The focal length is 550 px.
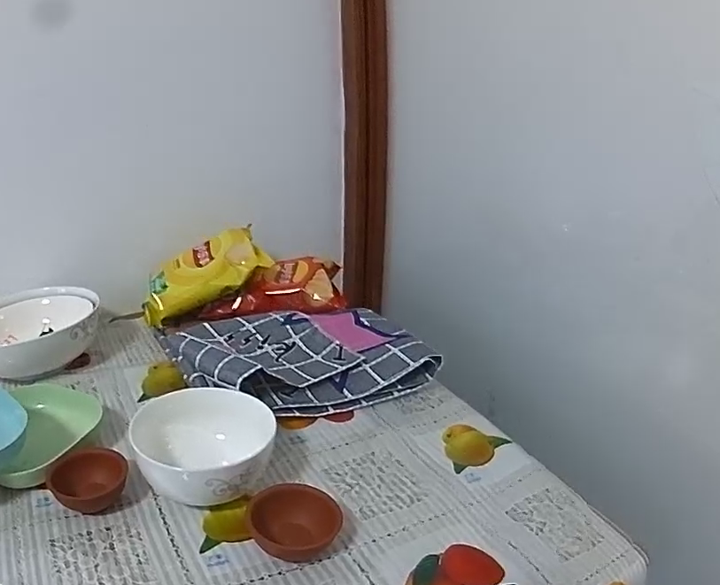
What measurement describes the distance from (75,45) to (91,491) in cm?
60.1

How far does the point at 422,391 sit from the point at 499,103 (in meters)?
0.381

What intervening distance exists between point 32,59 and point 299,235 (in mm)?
511

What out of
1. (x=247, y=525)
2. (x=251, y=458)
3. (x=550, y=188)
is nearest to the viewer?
(x=247, y=525)

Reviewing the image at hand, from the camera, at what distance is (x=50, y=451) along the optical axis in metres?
0.447

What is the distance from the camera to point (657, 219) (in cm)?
50.7

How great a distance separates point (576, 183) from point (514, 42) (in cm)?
19.5

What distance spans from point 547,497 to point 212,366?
35.2cm

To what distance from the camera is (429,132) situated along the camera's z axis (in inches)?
31.30

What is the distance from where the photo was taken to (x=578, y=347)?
0.618 meters

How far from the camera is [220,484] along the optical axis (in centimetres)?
38.1

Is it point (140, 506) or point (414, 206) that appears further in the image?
point (414, 206)

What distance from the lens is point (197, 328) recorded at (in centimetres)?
63.6

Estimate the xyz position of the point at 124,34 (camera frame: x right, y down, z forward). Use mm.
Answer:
(-303, -389, 671)

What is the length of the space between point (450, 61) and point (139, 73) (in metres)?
0.431

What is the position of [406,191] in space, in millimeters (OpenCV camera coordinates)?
(78, -162, 862)

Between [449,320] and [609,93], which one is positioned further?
[449,320]

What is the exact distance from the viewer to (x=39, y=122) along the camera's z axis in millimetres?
641

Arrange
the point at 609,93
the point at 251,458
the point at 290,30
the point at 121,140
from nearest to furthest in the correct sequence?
the point at 251,458 < the point at 609,93 < the point at 121,140 < the point at 290,30

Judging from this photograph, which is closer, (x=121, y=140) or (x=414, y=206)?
(x=121, y=140)

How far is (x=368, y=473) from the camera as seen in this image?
1.561 ft

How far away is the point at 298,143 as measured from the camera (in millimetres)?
868

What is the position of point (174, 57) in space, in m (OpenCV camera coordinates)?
(-0.246, -0.360, 0.720)
